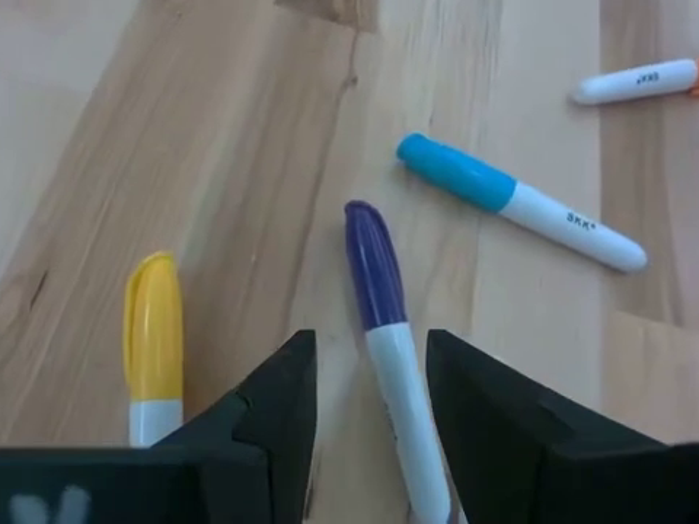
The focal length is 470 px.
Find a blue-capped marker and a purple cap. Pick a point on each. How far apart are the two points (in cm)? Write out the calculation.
Blue-capped marker: pixel (452, 169), depth ≈ 14.6 cm
Purple cap: pixel (372, 255), depth ≈ 13.4 cm
Gap across the image ≈ 3.7 cm
Depth gap = 14.6 - 13.4 = 1.2 cm
Straight-line distance = sqrt(gap across the image^2 + depth gap^2) = sqrt(3.7^2 + 1.2^2) = 3.9 cm
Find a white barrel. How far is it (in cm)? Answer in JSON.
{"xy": [533, 210], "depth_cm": 14.7}
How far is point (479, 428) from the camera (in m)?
0.077
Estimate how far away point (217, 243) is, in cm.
13.8
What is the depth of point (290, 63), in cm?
16.4
